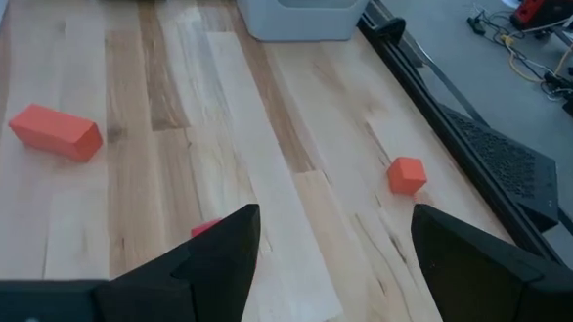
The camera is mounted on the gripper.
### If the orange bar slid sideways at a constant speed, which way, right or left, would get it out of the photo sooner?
left

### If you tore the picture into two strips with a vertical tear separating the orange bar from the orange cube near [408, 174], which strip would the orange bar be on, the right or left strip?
left

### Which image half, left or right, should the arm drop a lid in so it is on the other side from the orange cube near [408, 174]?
left

